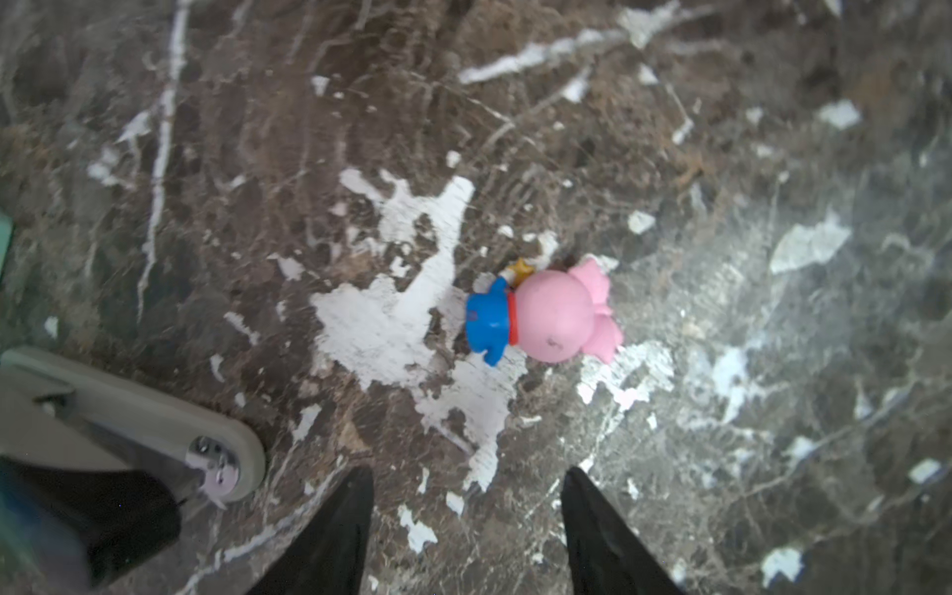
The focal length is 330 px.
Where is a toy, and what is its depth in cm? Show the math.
Pixel: (553, 317)
Edges: (467, 313), (611, 310)
Size in the image = sqrt((611 - 467)^2 + (313 - 310)^2) = 144 px
True size: about 5.0 cm
Distance from the camera = focal length * true size / size in the image = 330 * 5.0 / 144 = 11.5 cm
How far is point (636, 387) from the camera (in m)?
0.126
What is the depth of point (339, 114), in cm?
13.4
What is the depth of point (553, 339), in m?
0.106
